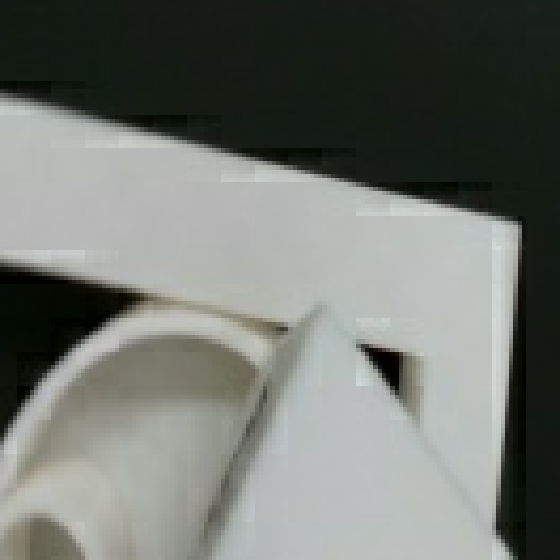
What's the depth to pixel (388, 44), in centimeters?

17.7cm.

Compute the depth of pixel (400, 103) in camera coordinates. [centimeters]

17.8cm.

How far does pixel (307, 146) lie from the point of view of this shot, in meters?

0.178m.

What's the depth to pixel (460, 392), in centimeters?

15.1cm.

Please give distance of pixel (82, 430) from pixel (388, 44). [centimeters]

9.6cm.

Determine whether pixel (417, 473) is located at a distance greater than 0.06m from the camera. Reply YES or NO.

YES.

